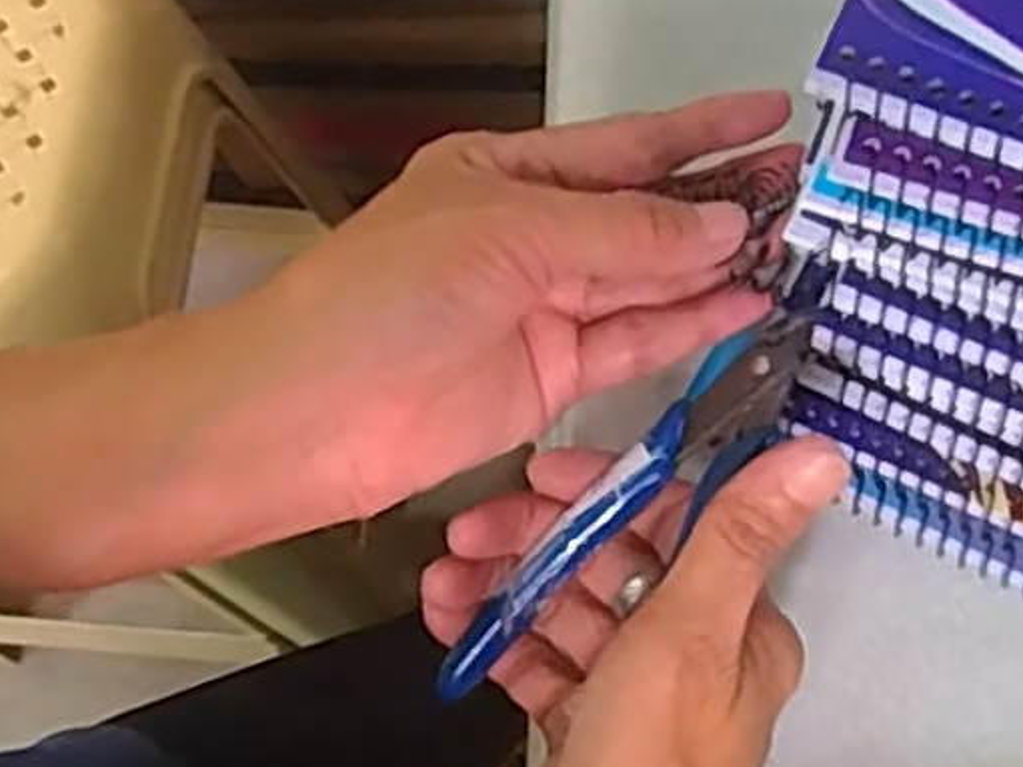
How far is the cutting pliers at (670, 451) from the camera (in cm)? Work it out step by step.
Edges: (821, 285), (441, 698)
Physical span parallel to the image plane ~ 13.9 cm
Span in pixels = sqrt((821 - 441)**2 + (698 - 285)**2) = 561 px
Focal length ~ 1290 px
Distance = focal length * physical span / span in pixels = 1290 * 13.9 / 561 = 32.0 cm
